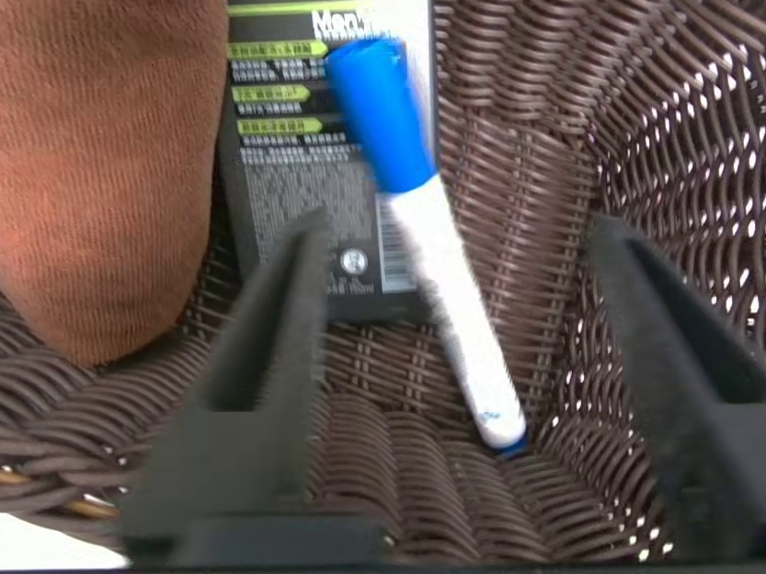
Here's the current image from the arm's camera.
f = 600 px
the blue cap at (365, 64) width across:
19 mm
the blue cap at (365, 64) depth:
148 mm
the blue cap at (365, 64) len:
42 mm
